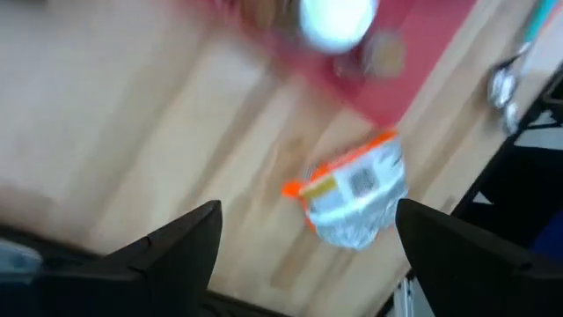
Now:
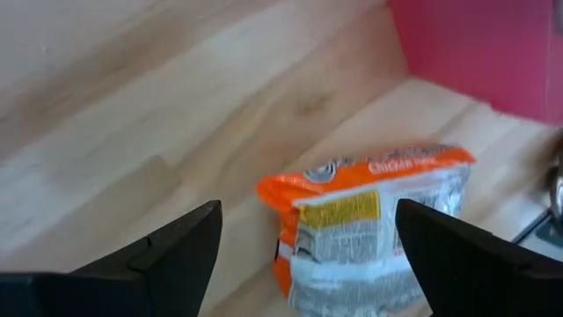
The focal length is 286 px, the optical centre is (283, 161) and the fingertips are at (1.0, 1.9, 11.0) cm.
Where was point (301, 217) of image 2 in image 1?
[305, 197]
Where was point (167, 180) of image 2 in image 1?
[244, 202]
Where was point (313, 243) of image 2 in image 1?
[313, 206]
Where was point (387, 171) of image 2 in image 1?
[339, 162]
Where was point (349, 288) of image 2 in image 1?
[338, 220]
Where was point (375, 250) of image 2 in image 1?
[343, 200]
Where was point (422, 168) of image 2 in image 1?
[358, 153]
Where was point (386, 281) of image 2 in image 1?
[356, 212]
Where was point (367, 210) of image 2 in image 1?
[333, 184]
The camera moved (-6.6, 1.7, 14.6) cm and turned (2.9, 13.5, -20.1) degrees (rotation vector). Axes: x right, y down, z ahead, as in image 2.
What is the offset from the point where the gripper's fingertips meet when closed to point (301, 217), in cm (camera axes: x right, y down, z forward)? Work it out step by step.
In image 1: (305, 197)
Lens distortion: small
Without the rotation = (305, 197) rotated by (-2.9, -13.5, 20.1) degrees = (222, 206)
Disparity in x = 222 - 301 = -79 px
Pixels from centre = 222 - 283 = -61 px
Depth = (focal length * move right - pixels from centre * move ahead) / disparity = (286 * (-6.6) - (-61) * 14.6) / (-79) = (-1887.6 - (-890.6)) / (-79) = -997 / (-79) = 12.6 cm
Right of the camera = (x - centre x) * depth / focal length = (301 - 283) * 12.6 / 286 = 0.8 cm
Down from the camera = (y - centre y) * depth / focal length = (217 - 161) * 12.6 / 286 = 2.5 cm
From the fingertips = (right, down, depth) - fingertips = (0.8, 2.5, 12.6) - (1.0, 1.9, 11.0) = (-0.2, 0.6, 1.6) cm
Between the fingers? maybe
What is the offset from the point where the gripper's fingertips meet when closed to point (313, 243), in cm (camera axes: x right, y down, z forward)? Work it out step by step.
In image 1: (313, 206)
Lens distortion: small
Without the rotation = (313, 206) rotated by (-2.9, -13.5, 20.1) degrees = (226, 217)
Disparity in x = 226 - 313 = -87 px
Pixels from centre = 226 - 283 = -57 px
Depth = (focal length * move right - pixels from centre * move ahead) / disparity = (286 * (-6.6) - (-57) * 14.6) / (-87) = (-1887.6 - (-832.2)) / (-87) = -1055.4 / (-87) = 12.1 cm
Right of the camera = (x - centre x) * depth / focal length = (313 - 283) * 12.1 / 286 = 1.3 cm
Down from the camera = (y - centre y) * depth / focal length = (243 - 161) * 12.1 / 286 = 3.5 cm
From the fingertips = (right, down, depth) - fingertips = (1.3, 3.5, 12.1) - (1.0, 1.9, 11.0) = (0.3, 1.6, 1.1) cm
Between the fingers? no
